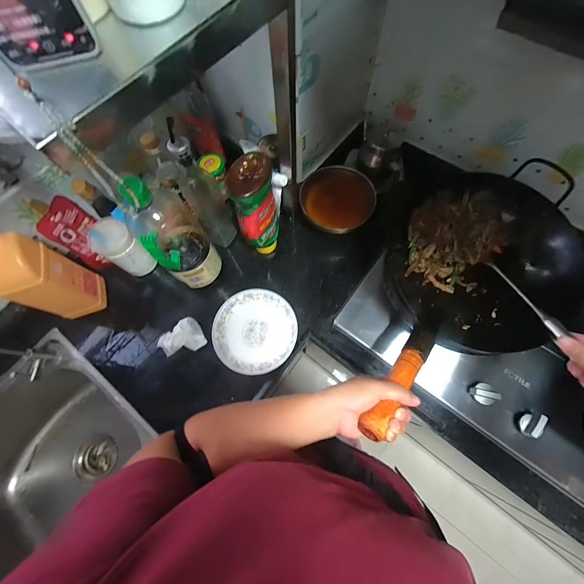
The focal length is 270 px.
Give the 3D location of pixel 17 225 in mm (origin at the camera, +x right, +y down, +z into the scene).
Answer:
(-510, -124, 500)

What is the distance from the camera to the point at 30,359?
551mm

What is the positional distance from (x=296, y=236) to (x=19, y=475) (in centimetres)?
91.6

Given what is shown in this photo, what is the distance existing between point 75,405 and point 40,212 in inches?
21.21

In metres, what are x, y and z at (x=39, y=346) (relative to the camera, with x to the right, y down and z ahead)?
(-0.562, 0.121, 0.600)

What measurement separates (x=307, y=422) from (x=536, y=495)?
0.48 metres

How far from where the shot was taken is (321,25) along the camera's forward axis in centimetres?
41.1

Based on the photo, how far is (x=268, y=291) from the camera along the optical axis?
59.6 centimetres

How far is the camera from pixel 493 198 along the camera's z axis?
1.677ft

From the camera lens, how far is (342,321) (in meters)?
0.58

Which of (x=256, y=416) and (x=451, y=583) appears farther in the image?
(x=256, y=416)

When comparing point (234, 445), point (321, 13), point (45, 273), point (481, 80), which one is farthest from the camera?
point (481, 80)

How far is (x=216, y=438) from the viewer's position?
1.064 ft

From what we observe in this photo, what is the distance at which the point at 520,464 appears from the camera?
1.588ft

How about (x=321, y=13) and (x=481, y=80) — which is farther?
(x=481, y=80)

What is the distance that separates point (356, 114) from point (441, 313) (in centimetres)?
52.1

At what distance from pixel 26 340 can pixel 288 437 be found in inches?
26.43

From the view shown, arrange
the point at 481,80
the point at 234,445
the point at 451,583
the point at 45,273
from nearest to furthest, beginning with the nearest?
the point at 451,583 < the point at 234,445 < the point at 45,273 < the point at 481,80

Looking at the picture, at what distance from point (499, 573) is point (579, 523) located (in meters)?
0.93

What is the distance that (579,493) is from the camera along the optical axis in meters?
0.47

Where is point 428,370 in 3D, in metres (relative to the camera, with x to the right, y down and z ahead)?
(0.411, 0.237, 0.813)

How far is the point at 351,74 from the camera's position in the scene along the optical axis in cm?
55.9

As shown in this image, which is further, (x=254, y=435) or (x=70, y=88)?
(x=254, y=435)
